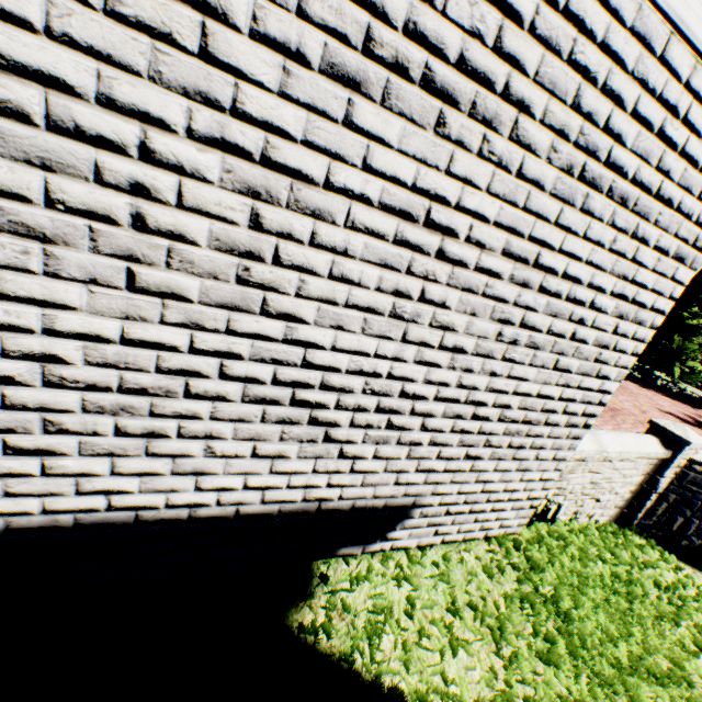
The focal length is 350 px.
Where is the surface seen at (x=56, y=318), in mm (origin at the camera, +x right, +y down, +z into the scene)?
(-1100, -121, 1312)

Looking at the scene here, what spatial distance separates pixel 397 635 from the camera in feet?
7.56

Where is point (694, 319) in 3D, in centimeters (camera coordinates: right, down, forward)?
(1457, -132, 1488)

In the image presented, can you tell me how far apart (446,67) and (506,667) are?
351 cm

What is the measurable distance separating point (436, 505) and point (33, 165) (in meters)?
2.93

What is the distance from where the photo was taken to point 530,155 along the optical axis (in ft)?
5.50

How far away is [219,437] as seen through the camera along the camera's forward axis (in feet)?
5.86

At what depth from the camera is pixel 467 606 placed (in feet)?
8.95

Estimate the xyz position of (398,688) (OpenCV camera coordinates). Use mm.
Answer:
(275, 1943, 2021)

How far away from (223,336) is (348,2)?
1.30 meters

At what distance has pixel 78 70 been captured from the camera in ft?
3.44

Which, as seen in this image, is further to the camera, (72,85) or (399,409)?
(399,409)

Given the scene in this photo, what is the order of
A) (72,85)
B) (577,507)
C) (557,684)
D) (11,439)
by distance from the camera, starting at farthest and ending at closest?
(577,507), (557,684), (11,439), (72,85)

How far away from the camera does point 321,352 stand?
1.77 m

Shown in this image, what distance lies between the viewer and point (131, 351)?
1454 mm

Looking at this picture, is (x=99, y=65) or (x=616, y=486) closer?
(x=99, y=65)

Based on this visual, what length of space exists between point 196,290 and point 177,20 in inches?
33.4

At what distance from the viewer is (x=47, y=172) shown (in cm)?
112

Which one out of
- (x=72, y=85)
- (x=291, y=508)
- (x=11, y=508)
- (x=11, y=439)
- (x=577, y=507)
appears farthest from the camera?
(x=577, y=507)

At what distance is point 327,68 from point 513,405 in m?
2.25

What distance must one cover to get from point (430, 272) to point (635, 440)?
12.2 feet

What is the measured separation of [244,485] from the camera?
78.0 inches
